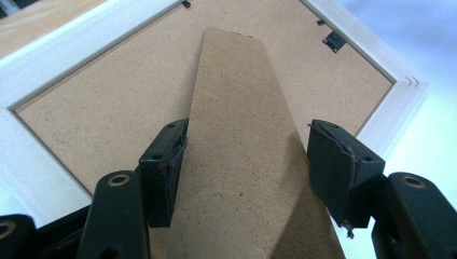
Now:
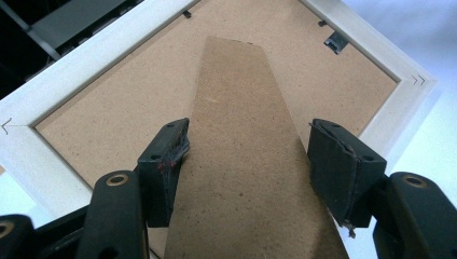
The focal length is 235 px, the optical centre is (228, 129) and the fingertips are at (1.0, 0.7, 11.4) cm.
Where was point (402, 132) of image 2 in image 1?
[398, 131]
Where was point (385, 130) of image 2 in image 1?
[382, 128]
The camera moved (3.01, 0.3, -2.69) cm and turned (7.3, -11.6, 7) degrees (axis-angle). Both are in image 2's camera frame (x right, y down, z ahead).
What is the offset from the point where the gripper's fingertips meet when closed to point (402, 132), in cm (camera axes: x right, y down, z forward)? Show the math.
Match in image 1: (398, 131)
Lens distortion: small
With the camera's turn undone = (398, 131) rotated by (-7.3, 11.6, -7) degrees = (486, 136)
Disparity in x = 486 − 402 = 84 px
Pixels from centre = 486 − 228 = 258 px
Depth = (focal length × move right − pixels from centre × move ahead) / disparity = (235 × 3.01 − 258 × (-2.69)) / 84 = (707.35 − (-694.02)) / 84 = 1401.37 / 84 = 16.7 cm
Right of the camera = (x − centre x) × depth / focal length = (402 − 228) × 16.7 / 235 = 12.4 cm
Down from the camera = (y − centre y) × depth / focal length = (132 − 129) × 16.7 / 235 = 0.2 cm
Offset = (right, down, depth) − fingertips = (12.4, 0.2, 16.7) − (1.0, 0.7, 11.4) = (11.4, -0.5, 5.3) cm
Would closing now pinch that exact spot? no
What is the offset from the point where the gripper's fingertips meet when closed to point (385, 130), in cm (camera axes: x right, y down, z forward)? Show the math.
Match in image 1: (382, 128)
Lens distortion: small
With the camera's turn undone = (382, 128) rotated by (-7.3, 11.6, -7) degrees = (463, 135)
Disparity in x = 463 − 385 = 78 px
Pixels from centre = 463 − 228 = 235 px
Depth = (focal length × move right − pixels from centre × move ahead) / disparity = (235 × 3.01 − 235 × (-2.69)) / 78 = (707.35 − (-632.15)) / 78 = 1339.5 / 78 = 17.2 cm
Right of the camera = (x − centre x) × depth / focal length = (385 − 228) × 17.2 / 235 = 11.5 cm
Down from the camera = (y − centre y) × depth / focal length = (130 − 129) × 17.2 / 235 = 0.1 cm
Offset = (right, down, depth) − fingertips = (11.5, 0.1, 17.2) − (1.0, 0.7, 11.4) = (10.5, -0.6, 5.8) cm
Would closing now pinch that exact spot? no
